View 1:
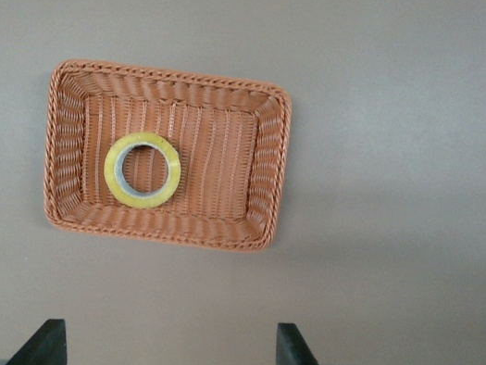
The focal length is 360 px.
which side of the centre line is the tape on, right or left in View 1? left
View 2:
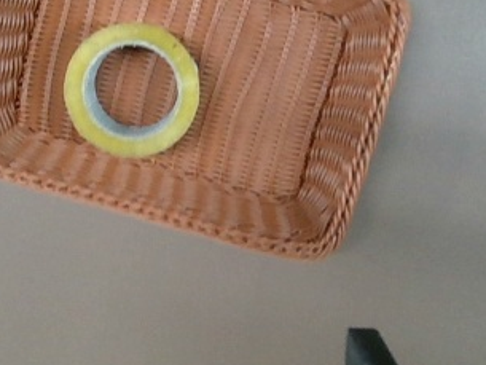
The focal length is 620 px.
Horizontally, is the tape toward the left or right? left
